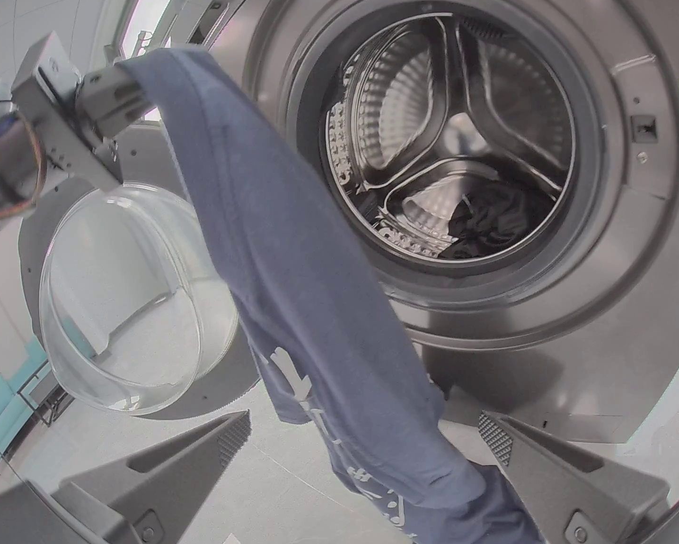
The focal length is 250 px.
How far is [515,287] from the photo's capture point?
0.672ft

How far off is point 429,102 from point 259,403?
0.857 meters

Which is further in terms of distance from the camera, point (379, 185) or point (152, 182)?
point (379, 185)

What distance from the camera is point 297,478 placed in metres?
0.412

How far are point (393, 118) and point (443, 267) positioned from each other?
35.1 centimetres

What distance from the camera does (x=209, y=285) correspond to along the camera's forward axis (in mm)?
275

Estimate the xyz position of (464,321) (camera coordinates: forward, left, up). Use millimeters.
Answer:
(266, -149, -58)

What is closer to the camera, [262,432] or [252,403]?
[262,432]

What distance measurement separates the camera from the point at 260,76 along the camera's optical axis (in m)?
0.242

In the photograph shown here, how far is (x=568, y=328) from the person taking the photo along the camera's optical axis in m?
0.185

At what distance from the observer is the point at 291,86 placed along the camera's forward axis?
0.226m

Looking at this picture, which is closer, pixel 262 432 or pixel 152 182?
pixel 152 182

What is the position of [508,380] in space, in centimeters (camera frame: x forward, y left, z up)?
(26.3, -22.4, -14.2)

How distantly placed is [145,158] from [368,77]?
45.1cm

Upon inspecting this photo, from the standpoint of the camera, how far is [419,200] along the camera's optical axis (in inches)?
20.61

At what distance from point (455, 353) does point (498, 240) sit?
163mm

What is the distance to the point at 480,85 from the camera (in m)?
0.322
